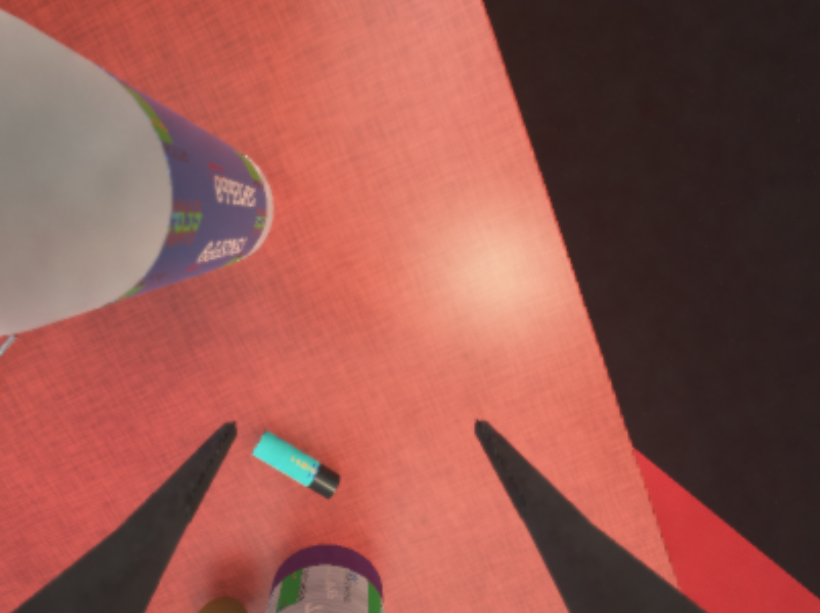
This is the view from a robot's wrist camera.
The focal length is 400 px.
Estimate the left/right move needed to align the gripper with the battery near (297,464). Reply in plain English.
From here, 0.032 m left.
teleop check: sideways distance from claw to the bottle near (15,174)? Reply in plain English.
Roughly 0.050 m left for the bottle near (15,174).
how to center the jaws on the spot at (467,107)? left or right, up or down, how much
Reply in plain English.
It needs 0.055 m right and 0.123 m up.
